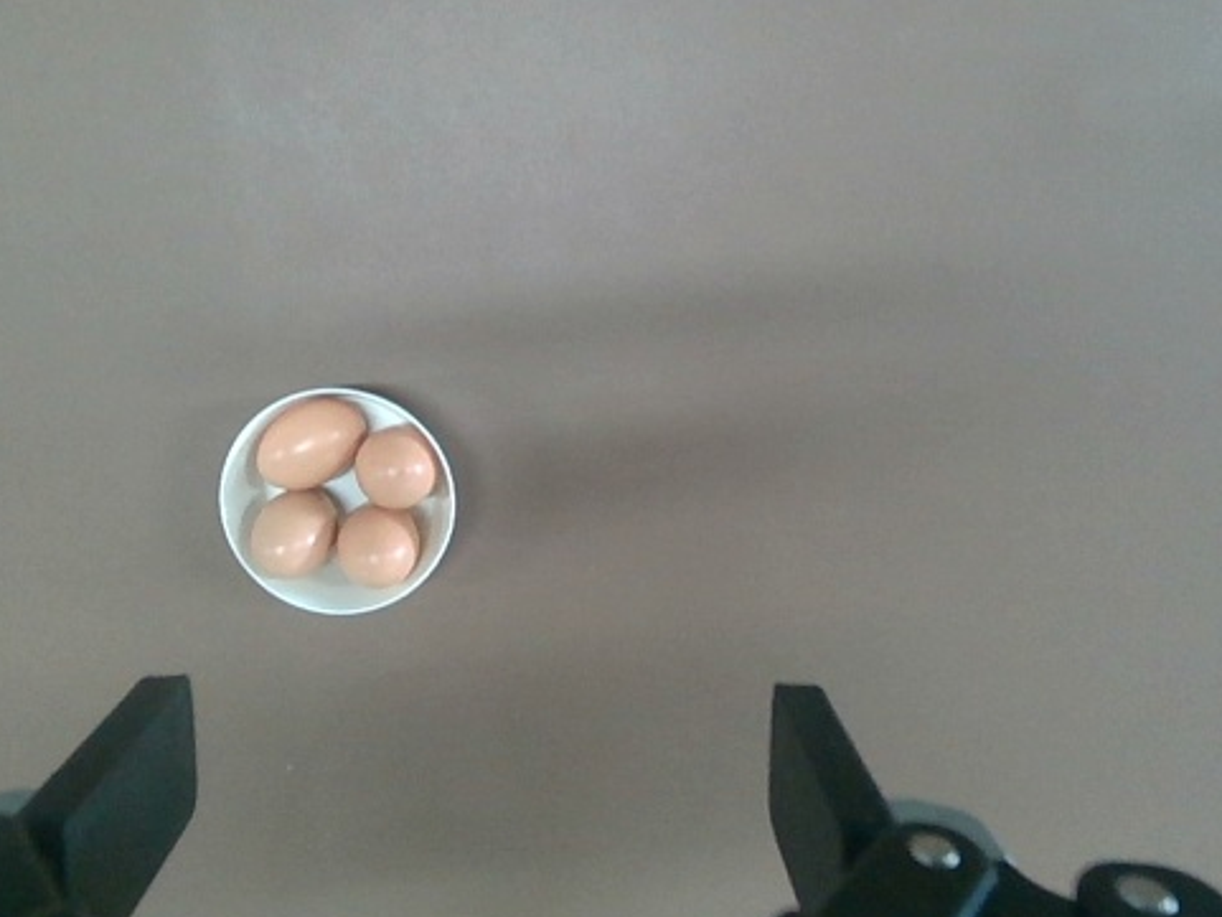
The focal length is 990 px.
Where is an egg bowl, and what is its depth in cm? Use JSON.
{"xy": [323, 590], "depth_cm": 51.3}
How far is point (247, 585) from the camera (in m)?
0.55
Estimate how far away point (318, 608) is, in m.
0.51
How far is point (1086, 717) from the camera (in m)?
0.57
